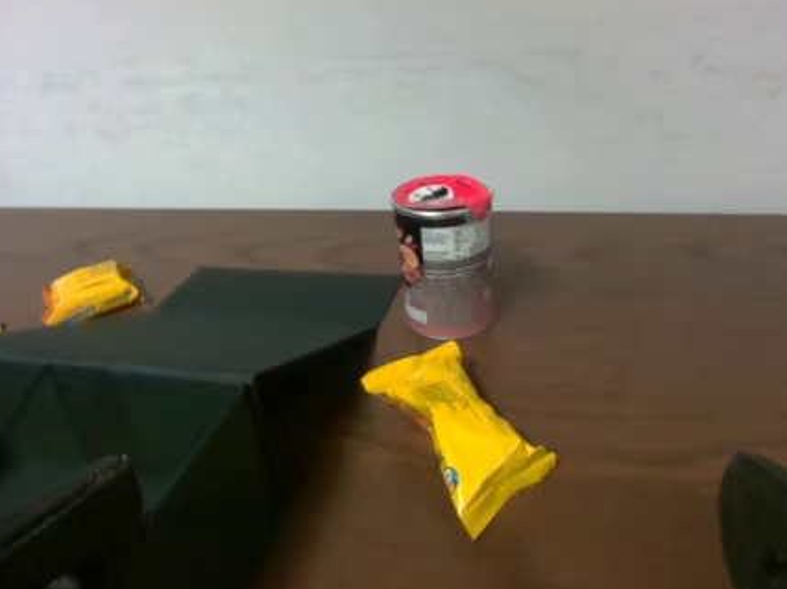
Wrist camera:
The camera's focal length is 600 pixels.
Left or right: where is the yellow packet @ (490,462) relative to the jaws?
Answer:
Right
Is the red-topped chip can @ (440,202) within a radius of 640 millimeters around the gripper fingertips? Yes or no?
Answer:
Yes
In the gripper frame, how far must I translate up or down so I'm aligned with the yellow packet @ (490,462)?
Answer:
Down by 0.132 meters
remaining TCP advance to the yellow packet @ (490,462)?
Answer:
0.160 meters
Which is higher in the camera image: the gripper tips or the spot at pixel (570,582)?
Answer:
The gripper tips
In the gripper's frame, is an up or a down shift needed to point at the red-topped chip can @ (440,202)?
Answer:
Down
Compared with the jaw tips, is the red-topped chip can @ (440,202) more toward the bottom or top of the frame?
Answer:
Top
